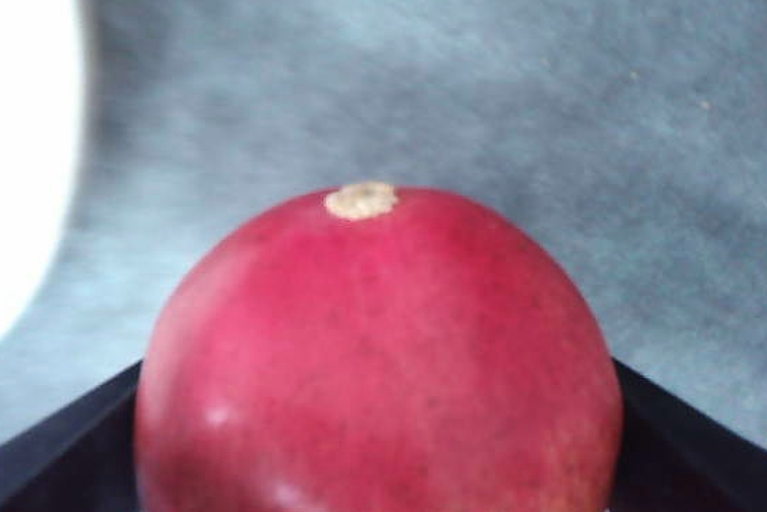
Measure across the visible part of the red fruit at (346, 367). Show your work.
Actual size ≈ 6.7 cm
Endpoints: (144, 367), (612, 367)
Apparent size = 612 − 144 = 468 px
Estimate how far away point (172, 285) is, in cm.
17.1
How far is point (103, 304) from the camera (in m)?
0.177
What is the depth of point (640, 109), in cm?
13.5
